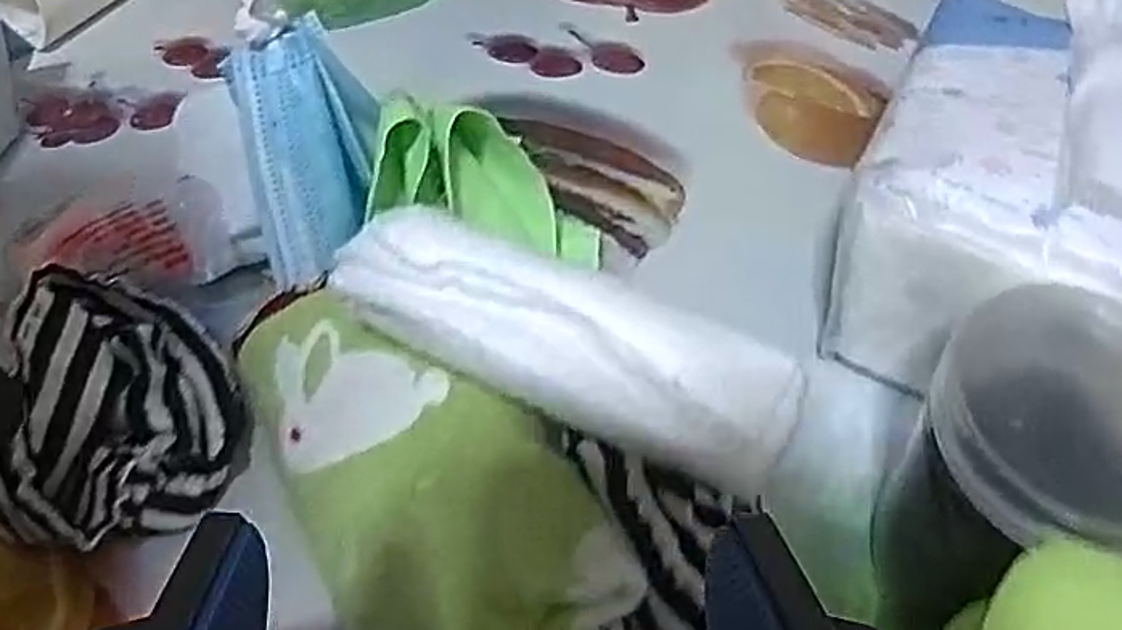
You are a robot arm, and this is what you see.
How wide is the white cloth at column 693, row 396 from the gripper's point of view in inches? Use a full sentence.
A gripper closing on the white cloth at column 693, row 396 needs an opening of about 1.2 in.
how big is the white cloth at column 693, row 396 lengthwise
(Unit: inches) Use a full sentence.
The overall length of the white cloth at column 693, row 396 works out to 3.9 in.
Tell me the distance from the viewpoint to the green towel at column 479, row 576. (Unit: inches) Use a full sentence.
From the lens, the green towel at column 479, row 576 is about 7.3 in away.
